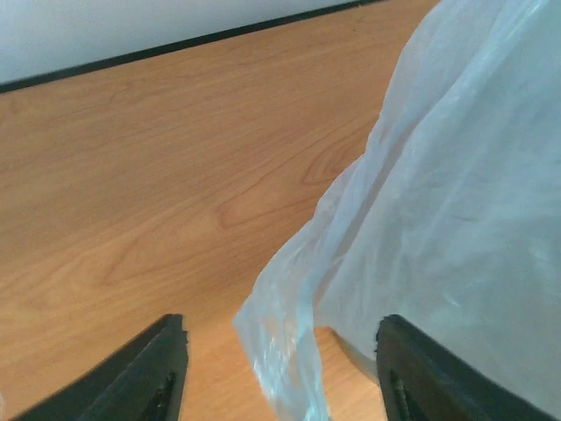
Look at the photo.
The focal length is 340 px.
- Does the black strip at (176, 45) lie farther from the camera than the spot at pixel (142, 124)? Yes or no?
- Yes.
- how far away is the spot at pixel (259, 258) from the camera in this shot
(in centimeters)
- 30.4 cm.
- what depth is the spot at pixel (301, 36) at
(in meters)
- 0.420 m.
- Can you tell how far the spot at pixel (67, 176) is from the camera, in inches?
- 11.8 in.
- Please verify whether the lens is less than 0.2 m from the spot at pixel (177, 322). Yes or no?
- Yes.
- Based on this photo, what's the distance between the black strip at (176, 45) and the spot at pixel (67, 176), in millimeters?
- 203 mm.
